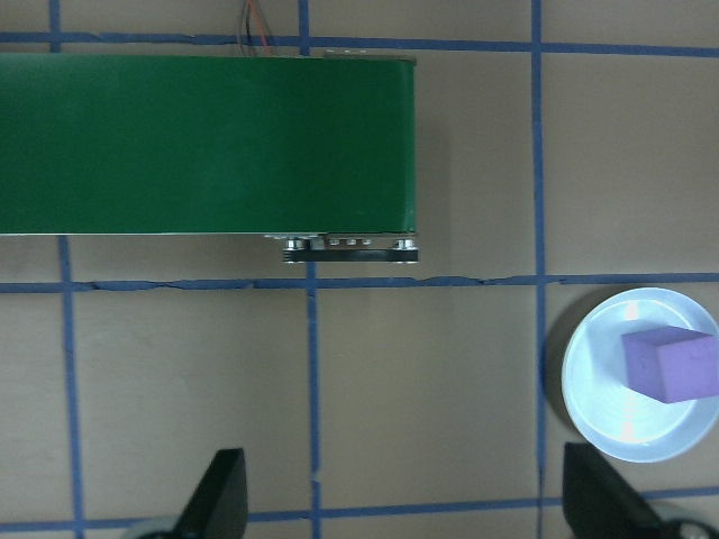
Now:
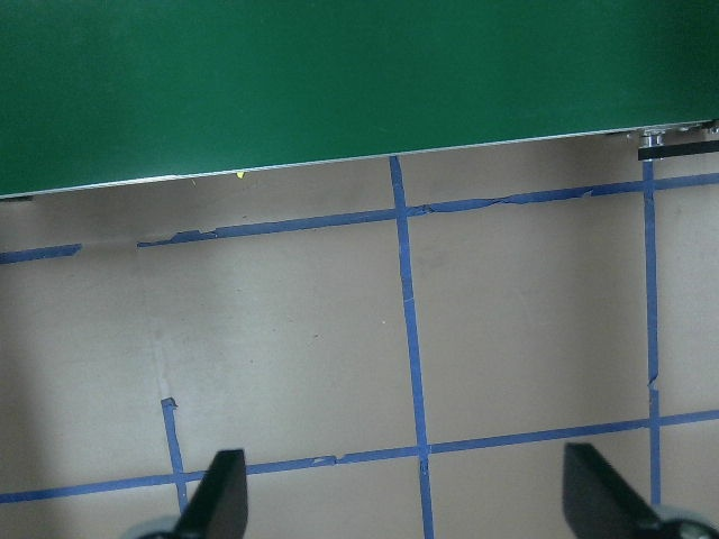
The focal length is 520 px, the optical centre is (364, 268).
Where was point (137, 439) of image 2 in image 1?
out of view
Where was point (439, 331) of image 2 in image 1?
[100, 406]
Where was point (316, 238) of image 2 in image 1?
out of view
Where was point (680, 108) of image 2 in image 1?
[290, 220]
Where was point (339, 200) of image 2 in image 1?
[6, 270]
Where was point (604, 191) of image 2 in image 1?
[268, 285]
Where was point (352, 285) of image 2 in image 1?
[13, 354]
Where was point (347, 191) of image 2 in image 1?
[14, 262]
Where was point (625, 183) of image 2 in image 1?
[287, 279]
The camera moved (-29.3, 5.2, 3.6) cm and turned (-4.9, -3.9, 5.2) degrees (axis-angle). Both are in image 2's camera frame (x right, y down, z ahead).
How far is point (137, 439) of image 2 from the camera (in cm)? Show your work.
Match in image 1: out of view, so can't triangulate
Estimated depth ~ 52.1 cm
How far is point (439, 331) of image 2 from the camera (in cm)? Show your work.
Match in image 1: (100, 406)
Lens distortion: small
Without the rotation = (100, 406) rotated by (4.9, 3.9, -5.2) degrees = (159, 376)
Parallax in x = 159 - 439 = -280 px
Pixels from centre = 159 - 364 = -205 px
Depth = (focal length * move right - pixels from centre * move ahead) / parallax = (520 * (-29.3) - (-205) * 3.6) / (-280) = (-15236 - (-738)) / (-280) = -14498 / (-280) = 51.8 cm
